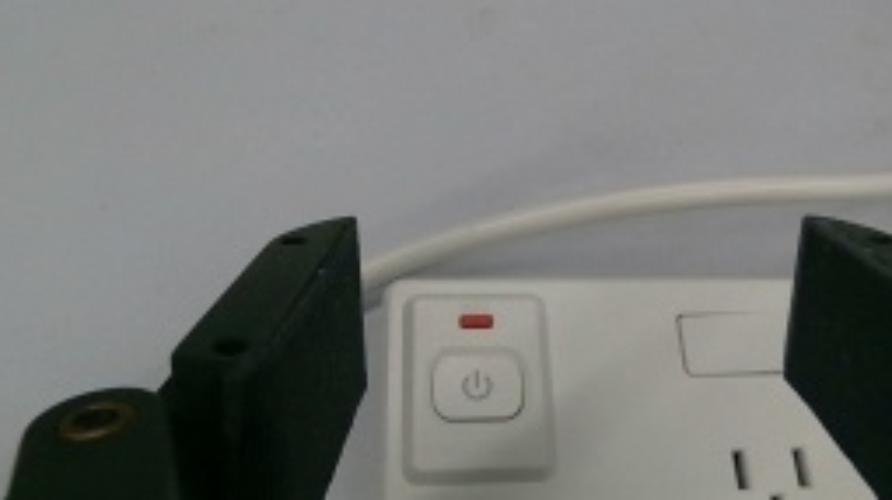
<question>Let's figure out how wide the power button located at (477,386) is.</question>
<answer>roughly 0.7 inches</answer>
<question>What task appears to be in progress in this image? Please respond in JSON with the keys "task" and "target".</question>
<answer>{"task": "positioning an open gripper near an object, possibly to operate or grasp it", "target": "white power strip"}</answer>
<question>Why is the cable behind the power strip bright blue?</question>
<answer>The cable is not blue; it is white.</answer>
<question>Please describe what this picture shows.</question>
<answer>The picture shows two dark gripper fingers in front of a white power strip with a switch, a red indicator and a socket, with a white cable running behind it on a plain pale surface.</answer>
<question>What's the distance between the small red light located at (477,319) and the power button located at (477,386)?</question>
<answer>roughly 0.5 inches</answer>
